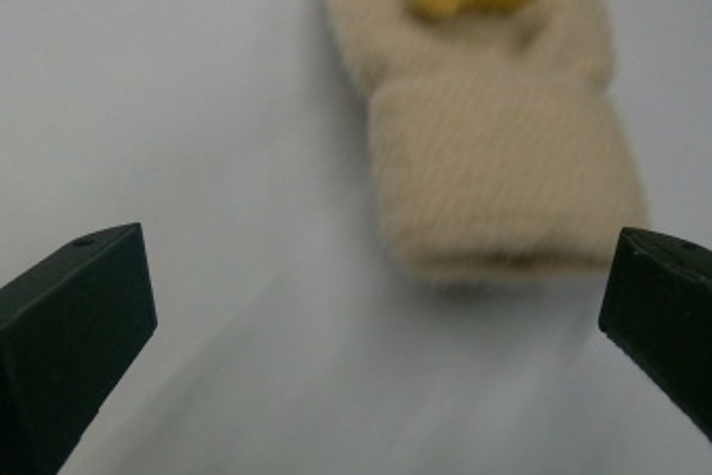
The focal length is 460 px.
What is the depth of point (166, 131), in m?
0.157
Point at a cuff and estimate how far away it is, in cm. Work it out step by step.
Pixel: (505, 179)
Edge pixels: (379, 192), (630, 157)
Size in the image = √((630 − 379)² + (192 − 157)²) = 253 px
Real size ≈ 6.3 cm
Depth = focal length × real size / size in the image = 460 × 6.3 / 253 = 11.5 cm
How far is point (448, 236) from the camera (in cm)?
10.8
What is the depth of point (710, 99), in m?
0.186
